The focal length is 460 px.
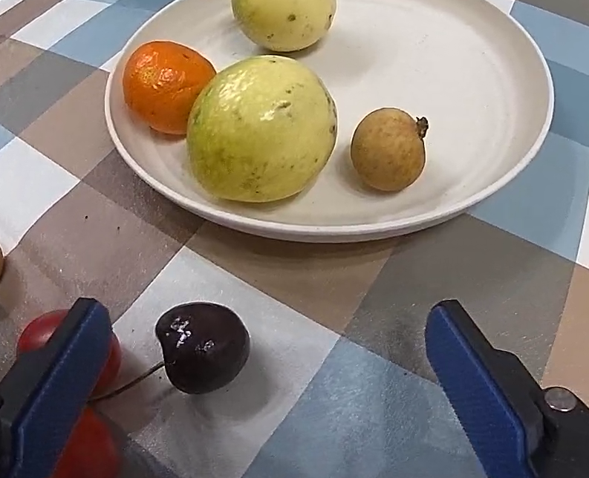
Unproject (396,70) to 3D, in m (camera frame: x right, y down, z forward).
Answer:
(0.061, -0.096, 0.248)

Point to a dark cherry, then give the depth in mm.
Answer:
(203, 346), 145 mm

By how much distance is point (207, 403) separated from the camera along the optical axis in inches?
6.24

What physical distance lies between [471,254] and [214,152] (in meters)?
0.11

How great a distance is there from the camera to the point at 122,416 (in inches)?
6.13

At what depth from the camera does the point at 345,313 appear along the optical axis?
17.5 centimetres

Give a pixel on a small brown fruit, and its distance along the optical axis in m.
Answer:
(387,148), 0.175 m

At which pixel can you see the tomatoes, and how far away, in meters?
[76, 453], 0.119 meters

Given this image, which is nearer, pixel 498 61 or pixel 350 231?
pixel 350 231

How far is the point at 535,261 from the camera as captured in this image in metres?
0.18

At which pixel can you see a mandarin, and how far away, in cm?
[168,86], 19.6 cm

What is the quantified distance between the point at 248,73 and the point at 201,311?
3.49 inches

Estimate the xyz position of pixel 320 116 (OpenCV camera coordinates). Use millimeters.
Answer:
(10, -45, 164)

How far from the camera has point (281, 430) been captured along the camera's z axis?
151mm

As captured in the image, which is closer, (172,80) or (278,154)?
(278,154)

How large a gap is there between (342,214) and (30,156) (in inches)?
7.53

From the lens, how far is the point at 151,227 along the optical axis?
0.20 meters

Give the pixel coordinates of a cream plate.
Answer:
[529,135]

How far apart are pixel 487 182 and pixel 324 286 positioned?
85 millimetres

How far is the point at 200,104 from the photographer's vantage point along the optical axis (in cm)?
16.7

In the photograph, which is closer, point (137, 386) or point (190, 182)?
point (137, 386)

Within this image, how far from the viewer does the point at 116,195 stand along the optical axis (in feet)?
0.71
